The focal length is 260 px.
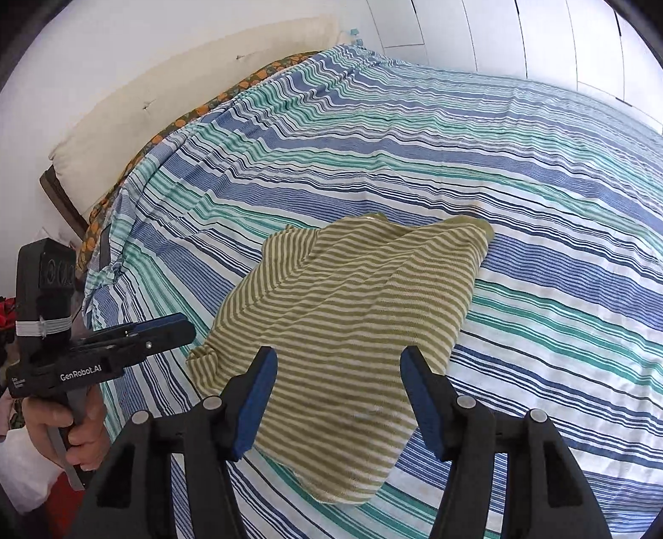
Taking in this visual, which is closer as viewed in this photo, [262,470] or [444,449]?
[444,449]

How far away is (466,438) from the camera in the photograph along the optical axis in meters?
0.06

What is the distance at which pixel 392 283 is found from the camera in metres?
0.24

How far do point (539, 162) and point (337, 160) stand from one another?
36.9 centimetres

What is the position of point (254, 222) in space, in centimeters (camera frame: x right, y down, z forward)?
(-12.5, -7.8, 41.1)

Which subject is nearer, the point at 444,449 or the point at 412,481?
the point at 444,449

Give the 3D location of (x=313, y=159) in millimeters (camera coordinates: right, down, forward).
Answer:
(-37, -224, 497)

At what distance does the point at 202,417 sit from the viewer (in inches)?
2.64

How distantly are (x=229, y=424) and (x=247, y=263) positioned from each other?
0.29 meters

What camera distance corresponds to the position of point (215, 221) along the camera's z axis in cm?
45.4

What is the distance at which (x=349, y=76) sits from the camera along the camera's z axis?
0.81 meters

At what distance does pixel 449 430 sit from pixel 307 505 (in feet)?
0.48

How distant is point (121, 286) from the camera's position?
44.6 cm

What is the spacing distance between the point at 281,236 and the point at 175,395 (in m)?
0.24

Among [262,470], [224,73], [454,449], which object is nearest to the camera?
[454,449]

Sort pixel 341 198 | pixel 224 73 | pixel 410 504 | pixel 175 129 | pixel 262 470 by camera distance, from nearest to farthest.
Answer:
pixel 410 504 < pixel 262 470 < pixel 341 198 < pixel 175 129 < pixel 224 73

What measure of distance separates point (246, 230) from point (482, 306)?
13.62 inches

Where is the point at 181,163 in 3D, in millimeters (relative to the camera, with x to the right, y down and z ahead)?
(-415, -300, 594)

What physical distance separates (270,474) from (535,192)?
43.2cm

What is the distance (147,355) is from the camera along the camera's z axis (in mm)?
166

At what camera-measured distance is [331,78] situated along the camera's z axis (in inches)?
30.82

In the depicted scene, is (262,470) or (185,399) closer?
(262,470)

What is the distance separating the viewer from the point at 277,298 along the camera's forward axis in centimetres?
28.2
